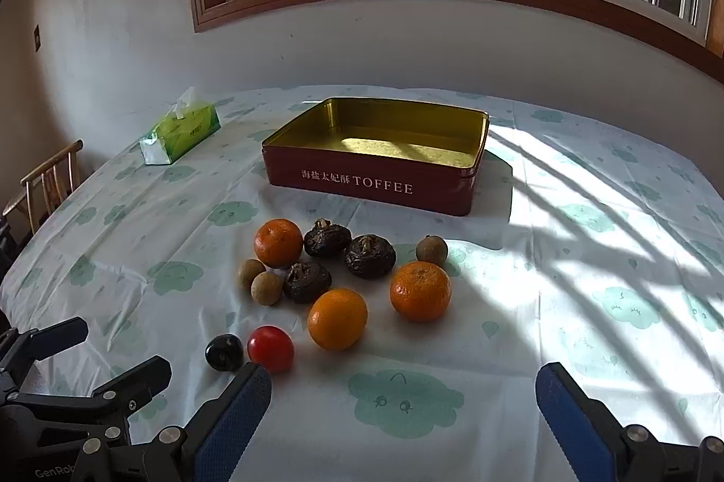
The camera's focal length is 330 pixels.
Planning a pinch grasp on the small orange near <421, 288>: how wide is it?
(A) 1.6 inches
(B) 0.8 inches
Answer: A
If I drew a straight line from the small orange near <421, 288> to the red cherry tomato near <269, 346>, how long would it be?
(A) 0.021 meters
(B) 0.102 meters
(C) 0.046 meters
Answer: B
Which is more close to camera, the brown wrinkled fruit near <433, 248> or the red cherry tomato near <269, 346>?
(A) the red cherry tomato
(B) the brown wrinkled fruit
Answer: A
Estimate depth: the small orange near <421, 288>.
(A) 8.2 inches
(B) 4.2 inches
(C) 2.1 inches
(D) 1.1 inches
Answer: A
